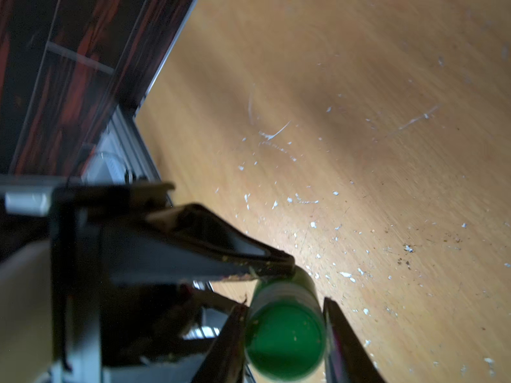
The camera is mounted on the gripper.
can u tell if the lid located at (302, 276) is left or right of gripper

Right

How far forward, along the gripper's axis, is the lid located at (302, 276) from the tips of the jaws? [cm]

1.1 centimetres

Does the hand have to go higher or lower in its camera image to point at the lid located at (302, 276)?

Up

